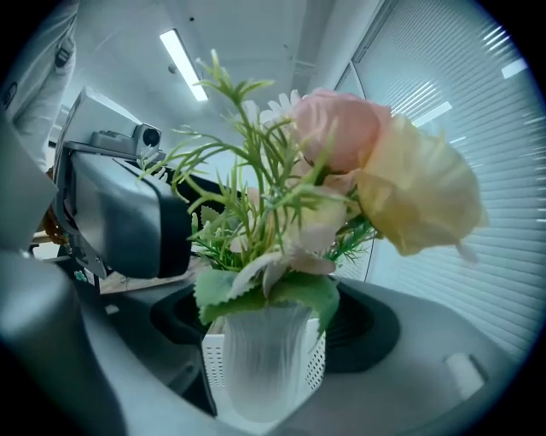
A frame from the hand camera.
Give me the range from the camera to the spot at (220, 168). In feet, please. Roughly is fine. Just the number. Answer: 8
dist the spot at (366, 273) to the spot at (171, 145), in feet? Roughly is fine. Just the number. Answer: 14
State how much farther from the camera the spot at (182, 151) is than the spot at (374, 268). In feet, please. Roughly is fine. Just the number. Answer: 7
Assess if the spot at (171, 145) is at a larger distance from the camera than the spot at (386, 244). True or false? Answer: true
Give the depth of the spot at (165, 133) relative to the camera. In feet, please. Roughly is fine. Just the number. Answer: 8
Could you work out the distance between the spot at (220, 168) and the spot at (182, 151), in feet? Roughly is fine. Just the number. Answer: 4
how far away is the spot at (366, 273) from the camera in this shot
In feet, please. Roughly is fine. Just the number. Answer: 2
